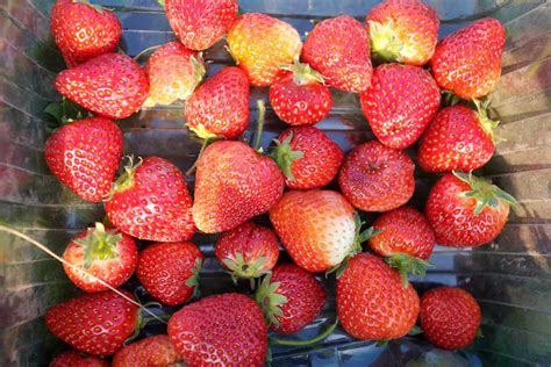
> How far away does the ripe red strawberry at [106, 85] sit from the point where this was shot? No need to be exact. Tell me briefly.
Depth: 355 mm.
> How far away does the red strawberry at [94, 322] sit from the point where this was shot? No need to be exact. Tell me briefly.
Depth: 361 mm.
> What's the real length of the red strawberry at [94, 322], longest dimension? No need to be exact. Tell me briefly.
It comes to about 40 mm.
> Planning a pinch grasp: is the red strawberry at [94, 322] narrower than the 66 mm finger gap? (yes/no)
Yes.
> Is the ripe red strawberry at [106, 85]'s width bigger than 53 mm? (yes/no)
No.
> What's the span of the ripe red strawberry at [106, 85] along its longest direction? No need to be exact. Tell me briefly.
Roughly 41 mm.
